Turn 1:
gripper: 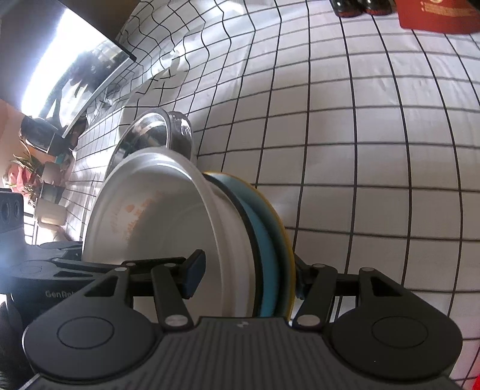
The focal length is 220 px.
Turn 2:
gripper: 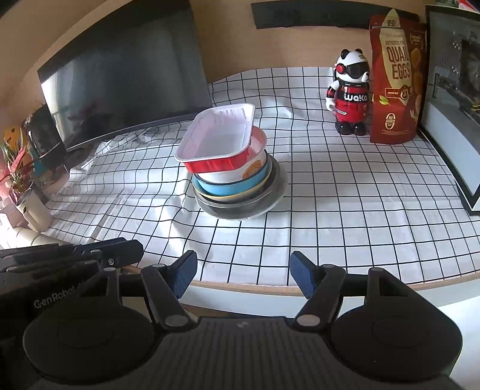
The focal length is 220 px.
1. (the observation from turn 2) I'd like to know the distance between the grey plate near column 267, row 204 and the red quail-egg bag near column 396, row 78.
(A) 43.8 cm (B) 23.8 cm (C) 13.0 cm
A
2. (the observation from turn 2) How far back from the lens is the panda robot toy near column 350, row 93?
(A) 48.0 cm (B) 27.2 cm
A
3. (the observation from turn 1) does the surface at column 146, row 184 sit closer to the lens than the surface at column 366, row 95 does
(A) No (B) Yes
B
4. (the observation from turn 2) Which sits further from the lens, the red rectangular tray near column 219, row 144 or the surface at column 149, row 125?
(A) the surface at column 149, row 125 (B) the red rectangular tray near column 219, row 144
A
